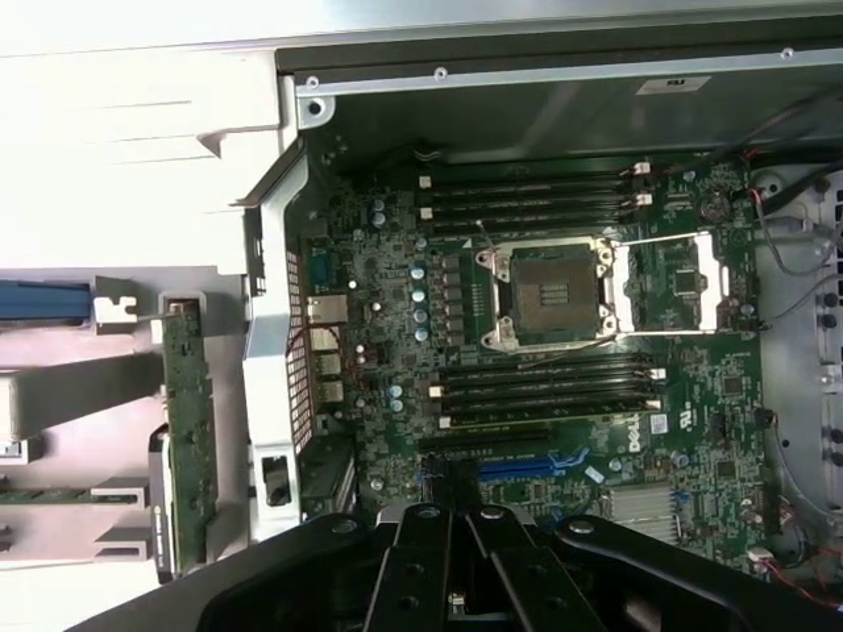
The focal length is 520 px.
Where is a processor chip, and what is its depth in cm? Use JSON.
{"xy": [555, 290], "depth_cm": 35.0}
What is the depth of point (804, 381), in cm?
36.8
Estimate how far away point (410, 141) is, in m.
0.30
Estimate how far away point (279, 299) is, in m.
0.22
